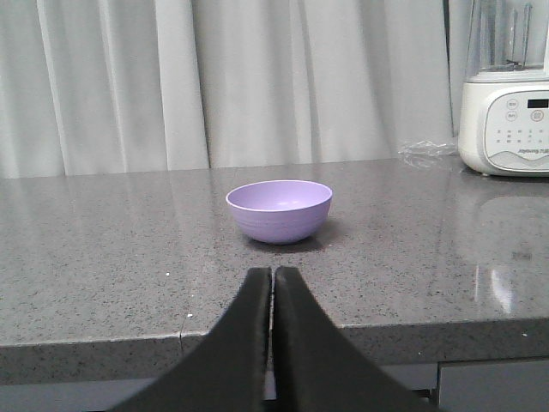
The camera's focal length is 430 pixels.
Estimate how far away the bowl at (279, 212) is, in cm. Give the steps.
True size ≈ 11.2 cm
Edge pixels: (232, 212), (327, 212)
Apparent size = 327 − 232 = 95 px
Distance from the camera = focal length × true size / apparent size = 430 × 11.2 / 95 = 50.7 cm
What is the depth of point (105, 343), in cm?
35.9
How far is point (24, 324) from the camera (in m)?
0.388
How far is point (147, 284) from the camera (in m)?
0.447
